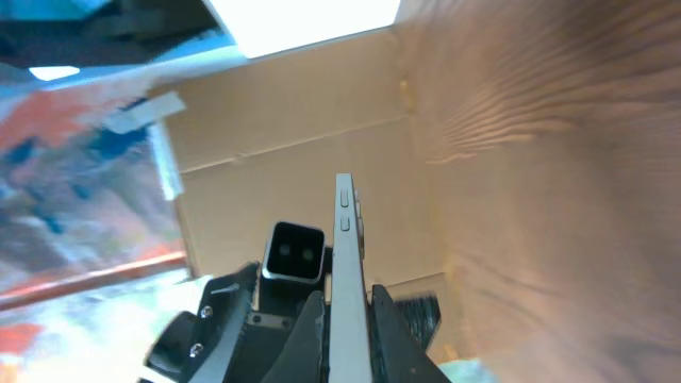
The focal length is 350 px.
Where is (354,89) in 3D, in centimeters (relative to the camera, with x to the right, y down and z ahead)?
(4.2, -23.7, 82.1)

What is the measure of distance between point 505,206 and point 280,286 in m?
0.351

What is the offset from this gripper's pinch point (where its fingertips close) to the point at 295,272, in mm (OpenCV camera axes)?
(-30, 25, 154)

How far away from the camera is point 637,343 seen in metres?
0.292

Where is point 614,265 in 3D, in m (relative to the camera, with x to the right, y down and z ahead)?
(0.241, 0.066, 0.297)

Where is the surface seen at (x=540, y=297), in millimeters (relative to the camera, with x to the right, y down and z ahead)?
(257, 136, 434)

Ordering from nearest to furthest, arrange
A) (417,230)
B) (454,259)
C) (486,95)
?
1. (486,95)
2. (454,259)
3. (417,230)

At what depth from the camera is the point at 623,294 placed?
295mm

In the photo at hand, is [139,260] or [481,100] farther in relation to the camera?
[139,260]

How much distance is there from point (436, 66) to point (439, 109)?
0.246 feet

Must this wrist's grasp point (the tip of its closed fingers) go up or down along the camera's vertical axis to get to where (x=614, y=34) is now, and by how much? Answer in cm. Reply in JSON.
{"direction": "up", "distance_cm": 14.5}

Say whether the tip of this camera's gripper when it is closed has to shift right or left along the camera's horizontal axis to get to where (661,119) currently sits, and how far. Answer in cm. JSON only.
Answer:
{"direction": "right", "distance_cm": 21.4}

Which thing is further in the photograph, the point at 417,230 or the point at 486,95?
the point at 417,230

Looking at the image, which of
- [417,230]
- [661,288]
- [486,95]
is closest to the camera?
[661,288]

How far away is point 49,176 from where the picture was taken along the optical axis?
2.765ft

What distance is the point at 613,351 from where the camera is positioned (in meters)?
0.325

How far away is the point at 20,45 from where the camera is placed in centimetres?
73.5

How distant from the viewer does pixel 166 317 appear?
33.53 inches

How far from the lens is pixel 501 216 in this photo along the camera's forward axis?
48.6cm

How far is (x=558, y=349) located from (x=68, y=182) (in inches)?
41.24

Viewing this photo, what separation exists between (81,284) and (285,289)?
34.31 inches

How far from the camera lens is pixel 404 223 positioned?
818mm

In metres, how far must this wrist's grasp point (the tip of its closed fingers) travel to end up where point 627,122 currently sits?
0.277

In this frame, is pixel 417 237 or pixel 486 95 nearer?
pixel 486 95

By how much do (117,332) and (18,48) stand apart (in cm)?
68.8

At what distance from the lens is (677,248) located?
0.236 m

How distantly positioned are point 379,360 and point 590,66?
0.312 m
